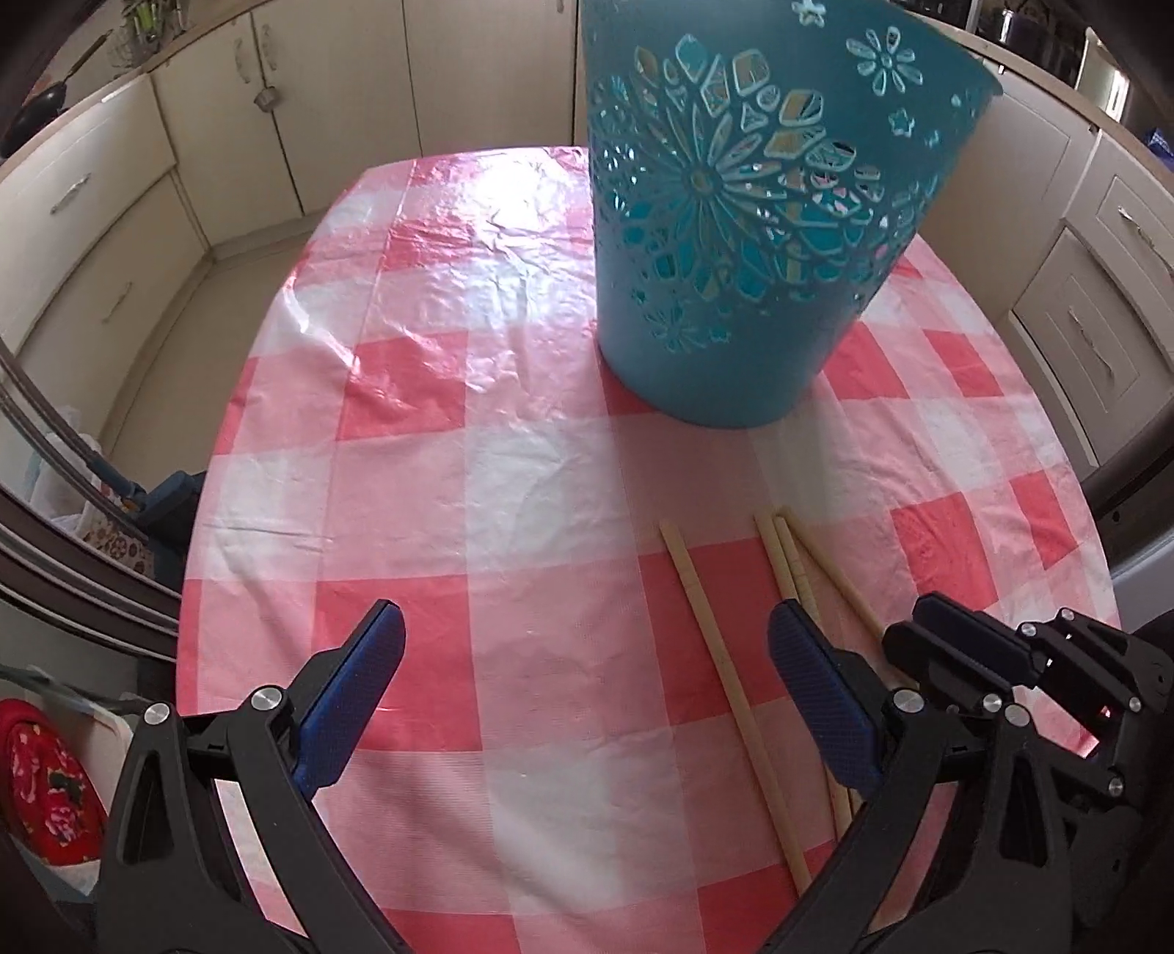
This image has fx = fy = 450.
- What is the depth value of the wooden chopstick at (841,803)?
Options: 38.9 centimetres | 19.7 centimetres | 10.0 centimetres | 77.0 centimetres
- 10.0 centimetres
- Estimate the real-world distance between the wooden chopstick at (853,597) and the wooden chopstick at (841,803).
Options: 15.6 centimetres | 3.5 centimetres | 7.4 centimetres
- 7.4 centimetres
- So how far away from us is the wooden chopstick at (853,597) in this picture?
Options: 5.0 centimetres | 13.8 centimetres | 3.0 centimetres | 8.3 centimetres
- 13.8 centimetres
